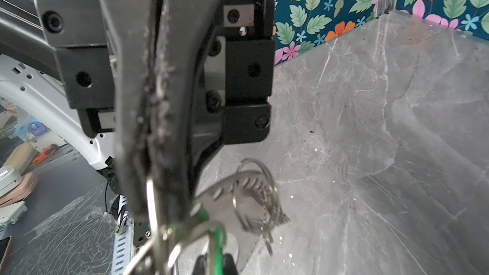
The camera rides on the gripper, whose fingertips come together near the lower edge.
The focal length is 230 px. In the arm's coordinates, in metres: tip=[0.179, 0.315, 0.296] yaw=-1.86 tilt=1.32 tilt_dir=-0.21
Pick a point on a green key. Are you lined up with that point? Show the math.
Green key: pixel (219, 266)
Going straight down, the gripper lands: below the image
Offset right in the image ≈ 0.008 m
Offset up in the image ≈ -0.006 m, ignoring height (the point only appears above the landing spot because of the viewpoint)
Image right, in the arm's axes = (cos(yaw), sin(yaw)) = (cos(-1.86), sin(-1.86)) = (-0.285, -0.958)
Image up, in the arm's axes = (-sin(yaw), cos(yaw)) = (0.958, -0.285)
Move = offset right × image right + offset up × image up = 0.008 × (-0.285, -0.958) + (-0.006) × (0.958, -0.285) = (-0.008, -0.006) m
New position = tip + move = (0.179, 0.315) + (-0.008, -0.006) = (0.171, 0.309) m
Length of the move = √((-0.008)² + (-0.006)²) = 0.010 m
Lined up (within 0.02 m)? 0.010 < 0.02, so yes
